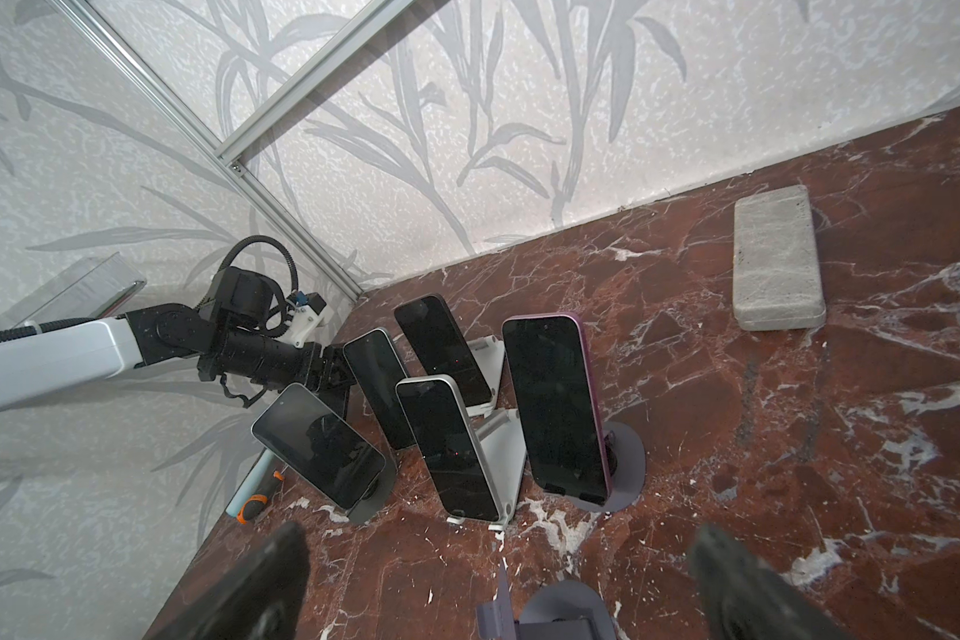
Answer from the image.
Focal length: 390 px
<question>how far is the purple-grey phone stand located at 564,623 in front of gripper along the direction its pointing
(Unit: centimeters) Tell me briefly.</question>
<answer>I'd say 9.7 centimeters.</answer>
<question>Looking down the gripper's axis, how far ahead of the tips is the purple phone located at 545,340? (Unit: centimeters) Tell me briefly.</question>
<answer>Approximately 19.7 centimeters.</answer>
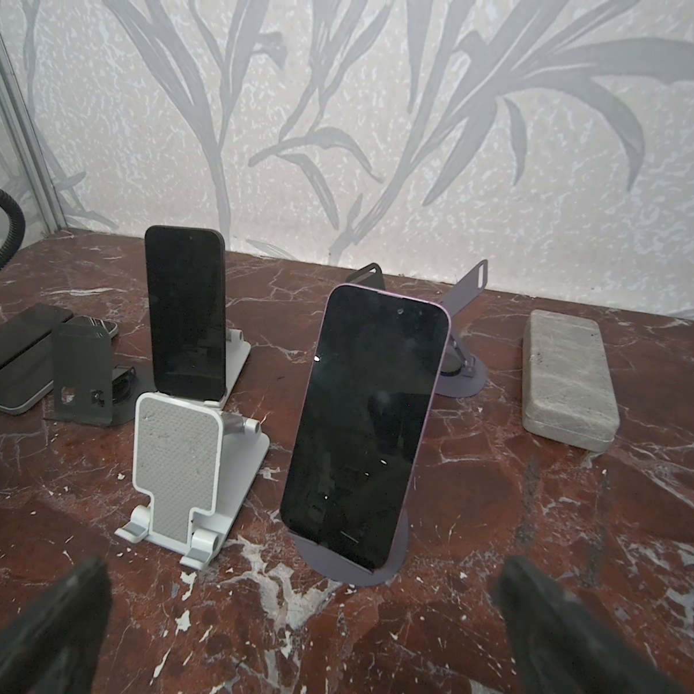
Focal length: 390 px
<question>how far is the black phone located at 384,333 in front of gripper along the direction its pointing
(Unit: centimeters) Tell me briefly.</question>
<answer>I'd say 13.7 centimeters.</answer>
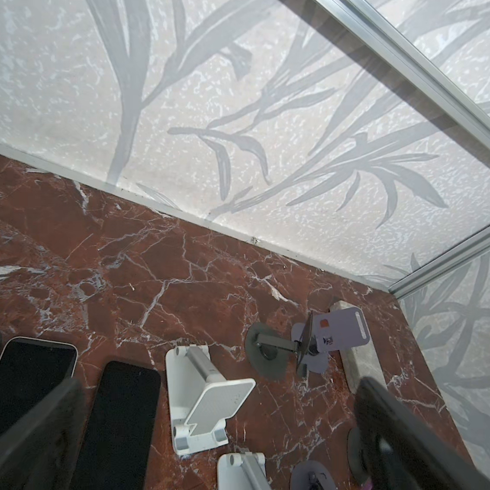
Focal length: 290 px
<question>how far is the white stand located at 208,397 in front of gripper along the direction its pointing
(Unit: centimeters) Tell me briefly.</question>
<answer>I'd say 13.0 centimeters.</answer>
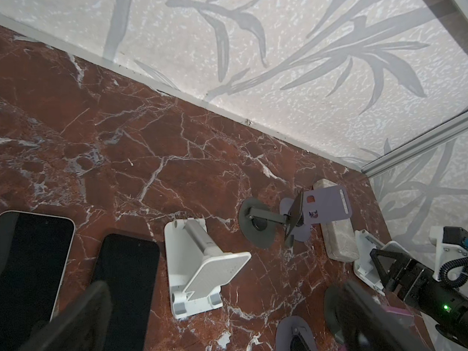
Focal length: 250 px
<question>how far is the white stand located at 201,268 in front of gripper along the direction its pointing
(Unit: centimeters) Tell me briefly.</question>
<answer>I'd say 11.5 centimeters.</answer>
